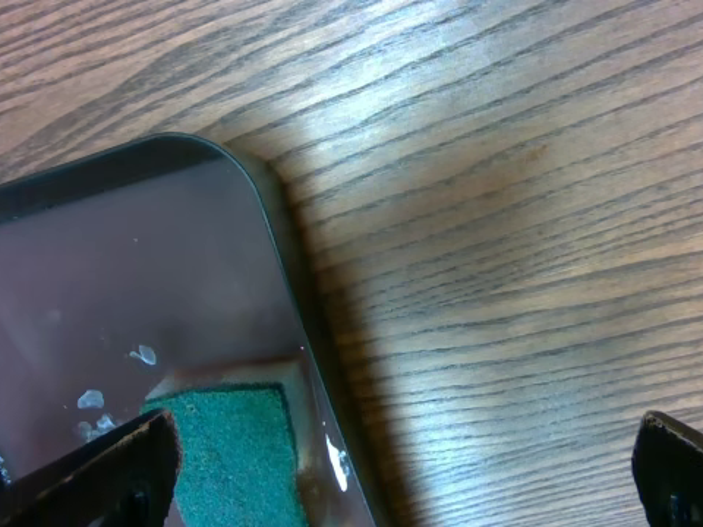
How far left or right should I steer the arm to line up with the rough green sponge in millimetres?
62 millimetres to the left.

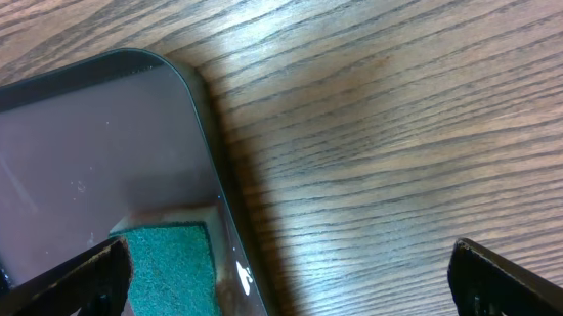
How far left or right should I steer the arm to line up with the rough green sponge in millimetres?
63 millimetres to the left.

